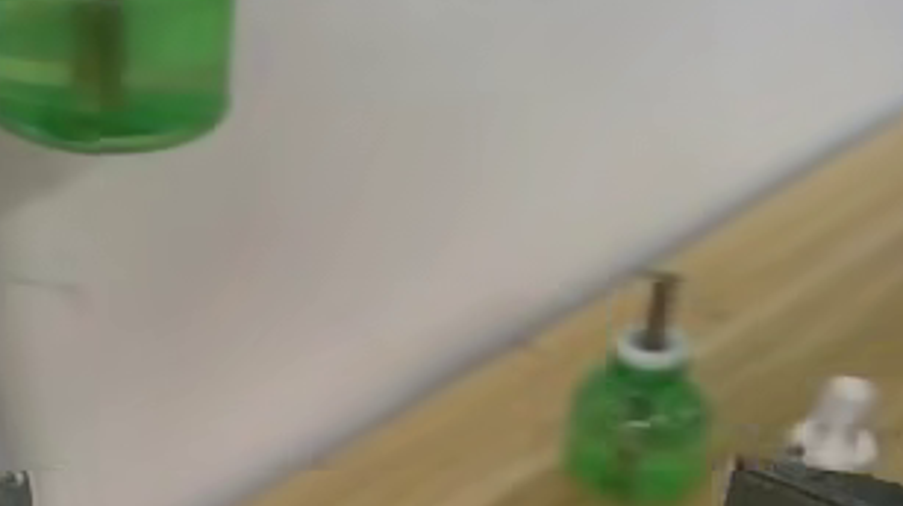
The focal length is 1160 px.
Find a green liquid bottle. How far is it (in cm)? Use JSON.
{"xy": [95, 19], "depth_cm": 16.3}
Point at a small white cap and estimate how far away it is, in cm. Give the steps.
Position in the image: (836, 419)
Endpoints: (795, 425), (872, 425)
Size in pixels = 872 - 795 = 77 px
Actual size ≈ 2.3 cm
Depth = focal length * actual size / size in pixels = 1160 * 2.3 / 77 = 34.6 cm
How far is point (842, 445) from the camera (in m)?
0.355
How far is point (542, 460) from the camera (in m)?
0.383
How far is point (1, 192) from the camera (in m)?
0.260
